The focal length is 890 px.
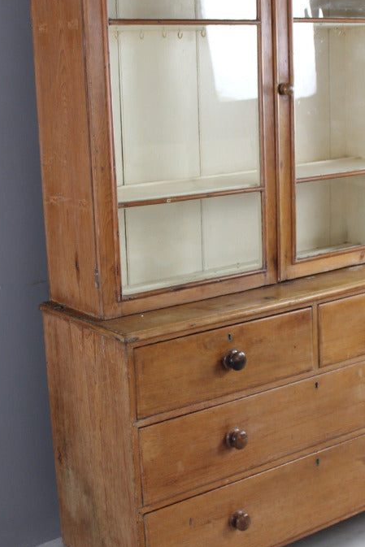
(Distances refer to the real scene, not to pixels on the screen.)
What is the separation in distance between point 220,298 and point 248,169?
0.35 metres

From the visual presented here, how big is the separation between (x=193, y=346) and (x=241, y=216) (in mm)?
419

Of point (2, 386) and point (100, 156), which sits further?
point (2, 386)

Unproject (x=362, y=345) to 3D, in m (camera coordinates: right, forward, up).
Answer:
(0.50, 2.47, -0.20)

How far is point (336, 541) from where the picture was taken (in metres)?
2.62

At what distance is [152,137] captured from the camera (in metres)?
2.26

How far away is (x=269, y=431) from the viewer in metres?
2.32

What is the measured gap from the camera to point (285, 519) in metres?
2.39

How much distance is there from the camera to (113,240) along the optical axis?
2122mm

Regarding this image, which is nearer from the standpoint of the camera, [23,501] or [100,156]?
[100,156]

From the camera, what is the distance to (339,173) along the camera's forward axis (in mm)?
2526

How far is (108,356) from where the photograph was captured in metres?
2.11

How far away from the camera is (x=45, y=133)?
2256 mm

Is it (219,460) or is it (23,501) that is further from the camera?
(23,501)

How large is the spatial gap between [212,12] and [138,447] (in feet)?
3.57

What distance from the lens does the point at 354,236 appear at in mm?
2624

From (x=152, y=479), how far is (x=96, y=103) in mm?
885

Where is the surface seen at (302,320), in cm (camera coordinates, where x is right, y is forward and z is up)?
(31, 233, -12)

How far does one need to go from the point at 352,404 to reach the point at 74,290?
843 mm

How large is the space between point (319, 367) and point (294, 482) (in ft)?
1.03

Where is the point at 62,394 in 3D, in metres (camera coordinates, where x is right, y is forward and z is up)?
(-0.31, 2.36, -0.32)
